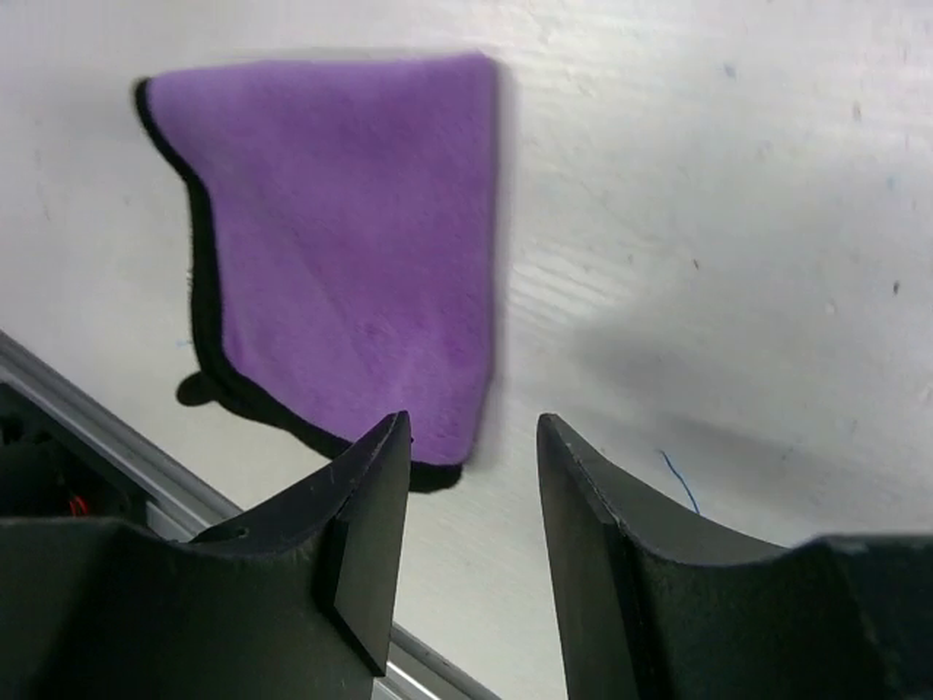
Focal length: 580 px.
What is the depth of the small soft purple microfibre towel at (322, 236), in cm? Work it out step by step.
Physical size ≈ 13.6 cm
Opposite edges: (322, 63), (322, 428)
Size in the image = 428 - 63 = 365 px
Distance from the camera = focal length × physical size / size in the image = 580 × 13.6 / 365 = 21.6 cm
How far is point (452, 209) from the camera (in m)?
0.187
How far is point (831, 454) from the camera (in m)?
0.151
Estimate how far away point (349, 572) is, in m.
0.081
